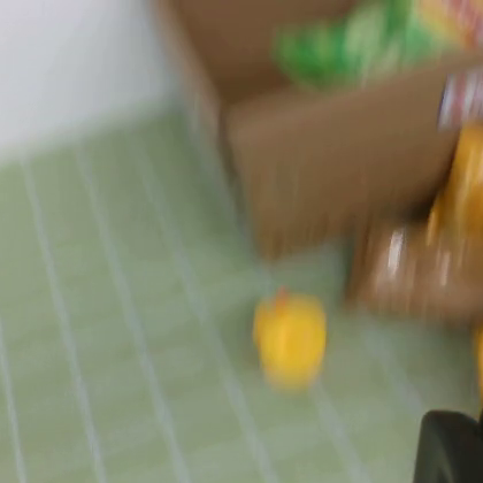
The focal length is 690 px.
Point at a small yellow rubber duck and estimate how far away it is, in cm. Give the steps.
Position in the image: (290, 327)
Edges: (254, 337), (325, 343)
Size in the image = √((325 − 254)² + (343 − 337)²) = 71 px
Real size ≈ 4.5 cm
Distance = focal length × real size ÷ size in the image = 690 × 4.5 ÷ 71 = 43.7 cm
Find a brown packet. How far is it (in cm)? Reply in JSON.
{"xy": [446, 278], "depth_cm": 42.2}
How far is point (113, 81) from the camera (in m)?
0.585
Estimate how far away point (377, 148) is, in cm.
40.7
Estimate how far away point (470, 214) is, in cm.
43.2
